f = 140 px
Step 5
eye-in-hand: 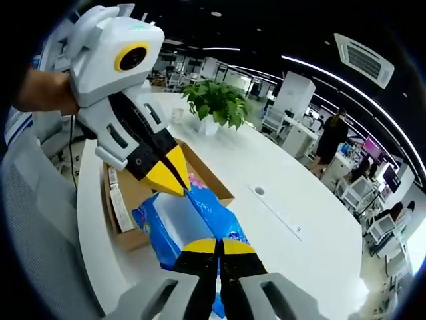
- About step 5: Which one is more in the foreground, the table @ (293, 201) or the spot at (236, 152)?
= table @ (293, 201)
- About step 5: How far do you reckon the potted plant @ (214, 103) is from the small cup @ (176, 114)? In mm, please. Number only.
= 269
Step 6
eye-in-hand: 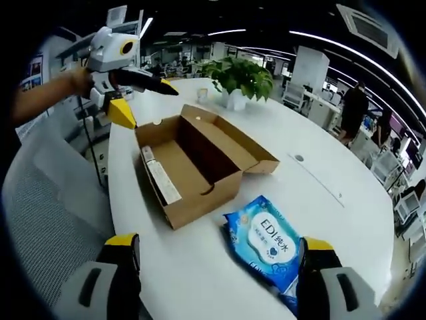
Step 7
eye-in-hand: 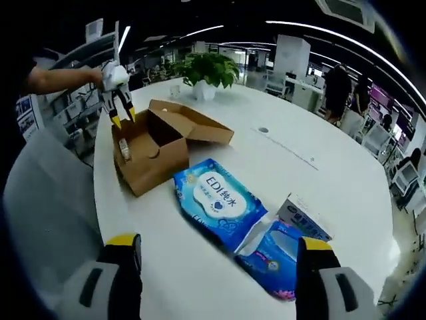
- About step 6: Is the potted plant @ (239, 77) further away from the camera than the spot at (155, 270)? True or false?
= true
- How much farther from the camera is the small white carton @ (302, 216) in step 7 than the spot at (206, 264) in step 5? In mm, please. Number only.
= 134
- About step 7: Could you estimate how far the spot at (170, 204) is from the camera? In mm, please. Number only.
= 279
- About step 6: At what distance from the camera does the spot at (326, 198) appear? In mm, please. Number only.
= 339
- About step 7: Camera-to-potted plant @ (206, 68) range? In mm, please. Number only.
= 575
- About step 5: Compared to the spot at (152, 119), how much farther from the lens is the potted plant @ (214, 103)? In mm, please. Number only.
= 496
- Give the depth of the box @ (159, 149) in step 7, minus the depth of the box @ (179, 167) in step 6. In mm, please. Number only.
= -108
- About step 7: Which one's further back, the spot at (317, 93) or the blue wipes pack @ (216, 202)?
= spot at (317, 93)
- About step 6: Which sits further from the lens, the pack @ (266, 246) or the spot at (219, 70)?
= spot at (219, 70)
